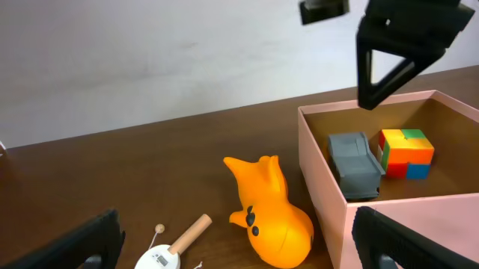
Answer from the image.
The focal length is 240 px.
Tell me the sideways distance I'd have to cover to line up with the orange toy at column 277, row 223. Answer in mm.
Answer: right: 35 millimetres
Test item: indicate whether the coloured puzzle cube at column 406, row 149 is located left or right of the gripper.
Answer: right
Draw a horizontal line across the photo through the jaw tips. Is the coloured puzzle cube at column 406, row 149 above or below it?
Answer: above
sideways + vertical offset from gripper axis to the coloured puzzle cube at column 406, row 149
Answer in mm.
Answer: right: 212 millimetres and down: 78 millimetres
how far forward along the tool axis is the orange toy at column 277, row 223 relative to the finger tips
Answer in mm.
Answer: 94 millimetres
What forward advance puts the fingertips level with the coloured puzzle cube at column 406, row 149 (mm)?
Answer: 197 millimetres
